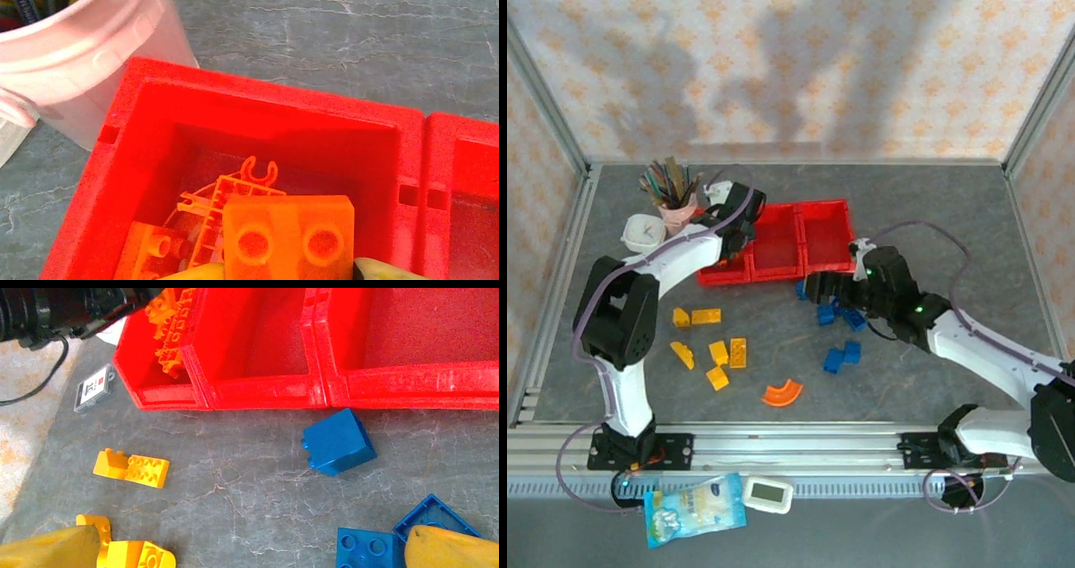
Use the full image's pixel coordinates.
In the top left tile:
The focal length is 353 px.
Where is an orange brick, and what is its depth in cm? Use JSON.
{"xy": [287, 246], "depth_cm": 8.4}
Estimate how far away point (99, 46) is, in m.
0.126
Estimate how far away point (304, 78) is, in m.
0.229
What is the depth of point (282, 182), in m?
0.201
